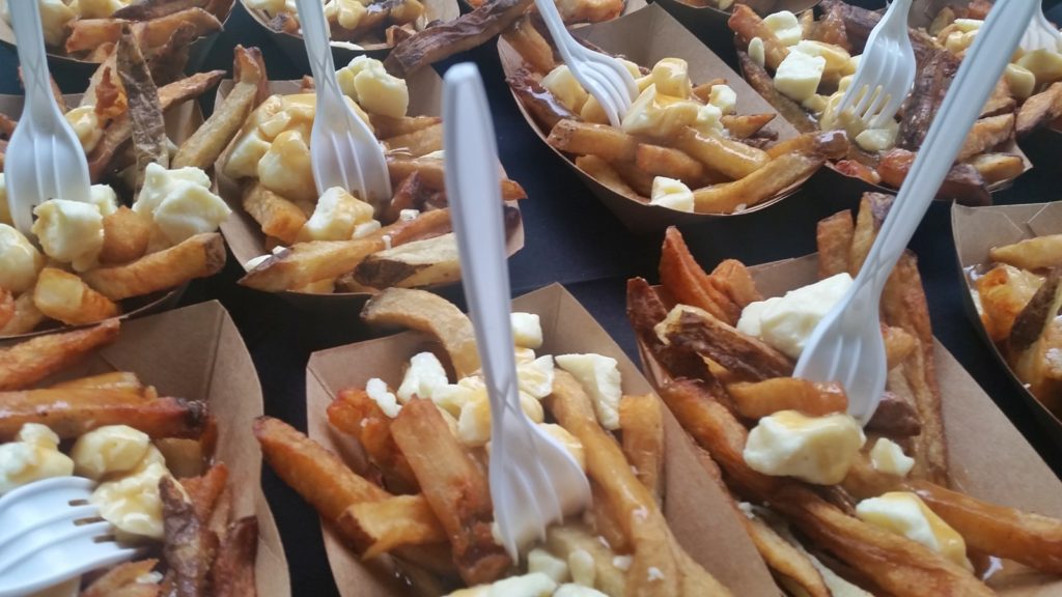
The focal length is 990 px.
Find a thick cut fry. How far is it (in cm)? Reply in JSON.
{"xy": [450, 489], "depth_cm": 30.7}
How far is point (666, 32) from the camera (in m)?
0.608
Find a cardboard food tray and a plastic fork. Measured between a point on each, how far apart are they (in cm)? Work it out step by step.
Cardboard food tray: at (252, 231), depth ~ 44.2 cm
Plastic fork: at (485, 288), depth ~ 23.9 cm
Difference across the image ~ 11.7 cm
Depth difference = 44.2 - 23.9 = 20.3 cm
Distance = sqrt(difference across the image**2 + depth difference**2) = sqrt(11.7**2 + 20.3**2) = 23.4 cm
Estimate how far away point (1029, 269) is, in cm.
45.5
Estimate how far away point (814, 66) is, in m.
0.553
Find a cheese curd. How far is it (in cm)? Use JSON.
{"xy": [804, 446], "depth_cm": 32.1}
